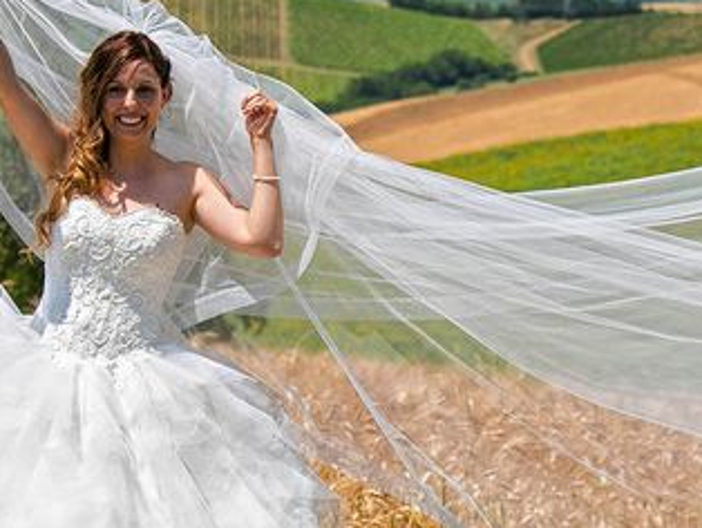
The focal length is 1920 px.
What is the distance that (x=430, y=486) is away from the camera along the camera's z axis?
7.36m

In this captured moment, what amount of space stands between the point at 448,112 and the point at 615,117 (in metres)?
7.74

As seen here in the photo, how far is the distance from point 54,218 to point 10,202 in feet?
2.31

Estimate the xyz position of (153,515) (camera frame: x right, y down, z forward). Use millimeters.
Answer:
(-651, 828, 6310)

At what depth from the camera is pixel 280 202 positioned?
675 centimetres

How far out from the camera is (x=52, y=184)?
691cm

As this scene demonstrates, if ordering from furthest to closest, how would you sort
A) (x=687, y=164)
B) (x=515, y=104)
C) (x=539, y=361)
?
(x=515, y=104)
(x=687, y=164)
(x=539, y=361)

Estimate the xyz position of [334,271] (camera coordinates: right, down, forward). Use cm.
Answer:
(-7, 3, 752)

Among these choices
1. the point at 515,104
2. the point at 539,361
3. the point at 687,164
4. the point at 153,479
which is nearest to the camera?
the point at 153,479

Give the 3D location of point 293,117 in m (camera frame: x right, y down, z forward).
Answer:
(-0.22, -0.55, 7.30)

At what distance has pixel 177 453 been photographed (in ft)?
21.0

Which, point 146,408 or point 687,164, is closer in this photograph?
point 146,408

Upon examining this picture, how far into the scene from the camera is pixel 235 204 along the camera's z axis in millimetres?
7154

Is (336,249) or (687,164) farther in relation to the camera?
(687,164)

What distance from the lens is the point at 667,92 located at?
63775 millimetres

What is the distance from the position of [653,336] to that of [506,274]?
0.65 m

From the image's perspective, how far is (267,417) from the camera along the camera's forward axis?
662cm

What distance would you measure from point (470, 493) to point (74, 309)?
1845mm

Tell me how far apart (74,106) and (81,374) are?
4.42 feet

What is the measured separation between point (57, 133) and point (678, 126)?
5341cm

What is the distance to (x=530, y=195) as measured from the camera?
7.89 m

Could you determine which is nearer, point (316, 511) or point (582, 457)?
point (316, 511)

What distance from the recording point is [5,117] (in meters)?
7.45
